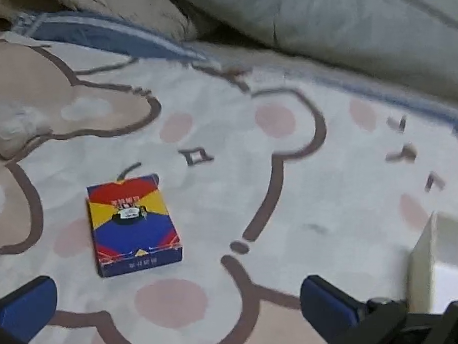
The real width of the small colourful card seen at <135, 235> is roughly 2 in.
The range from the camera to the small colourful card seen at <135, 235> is 11 in.
